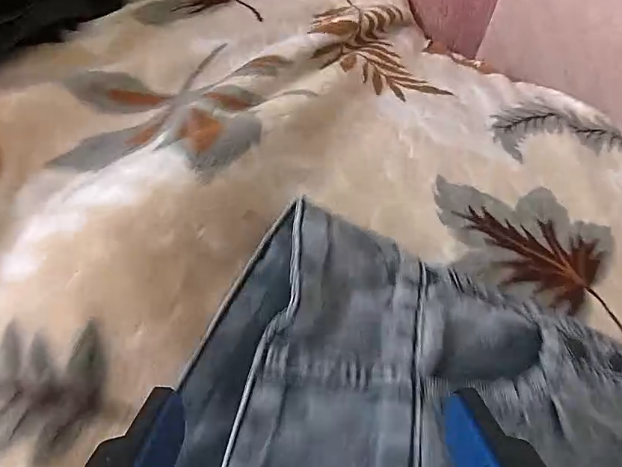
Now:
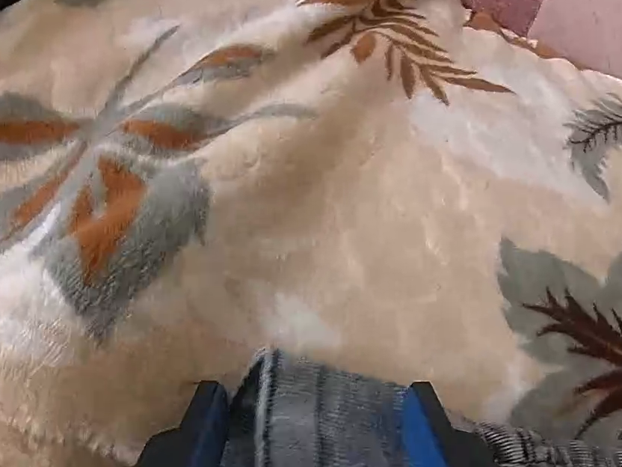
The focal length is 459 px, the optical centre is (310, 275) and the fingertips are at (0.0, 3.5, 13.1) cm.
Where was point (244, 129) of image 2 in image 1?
[276, 99]
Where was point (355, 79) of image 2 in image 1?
[343, 81]
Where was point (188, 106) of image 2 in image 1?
[242, 87]
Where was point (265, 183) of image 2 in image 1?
[291, 126]
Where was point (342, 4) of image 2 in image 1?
[335, 34]
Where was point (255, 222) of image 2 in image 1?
[287, 147]
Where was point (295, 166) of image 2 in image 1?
[308, 122]
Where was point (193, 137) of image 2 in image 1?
[245, 104]
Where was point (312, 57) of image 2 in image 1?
[315, 67]
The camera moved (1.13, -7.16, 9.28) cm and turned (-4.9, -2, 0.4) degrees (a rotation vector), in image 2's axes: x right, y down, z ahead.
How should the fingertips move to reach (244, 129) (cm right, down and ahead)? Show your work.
Same point in image 1: (276, 99)
Lens distortion: too large to triangulate
Depth by eye ≈ 14.6 cm
Right of the camera ≈ -2.2 cm
Down from the camera ≈ -4.8 cm
Offset = (right, down, depth) - fingertips = (-2.2, -4.8, 14.6) - (0.0, 3.5, 13.1) = (-2.2, -8.3, 1.5) cm
Between the fingers? no
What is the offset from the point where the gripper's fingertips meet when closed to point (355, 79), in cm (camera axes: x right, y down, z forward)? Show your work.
Same point in image 1: (343, 81)
Lens distortion: too large to triangulate
Depth by eye ≈ 18.6 cm
Right of the camera ≈ 1.9 cm
Down from the camera ≈ -8.5 cm
Offset = (right, down, depth) - fingertips = (1.9, -8.5, 18.6) - (0.0, 3.5, 13.1) = (1.9, -12.0, 5.5) cm
Between the fingers? no
